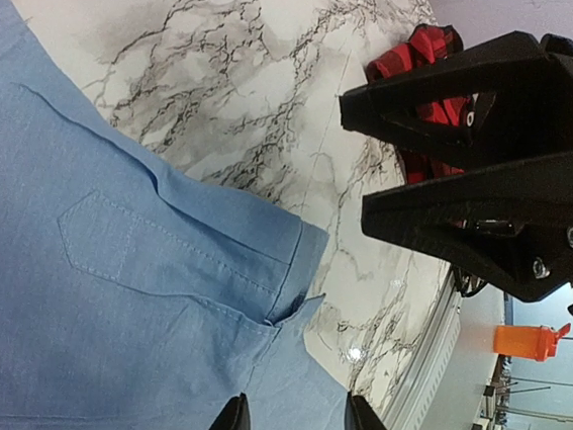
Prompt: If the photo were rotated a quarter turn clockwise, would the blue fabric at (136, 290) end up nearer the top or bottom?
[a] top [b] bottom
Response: [a] top

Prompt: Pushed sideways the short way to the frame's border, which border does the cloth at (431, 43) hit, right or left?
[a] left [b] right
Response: [b] right

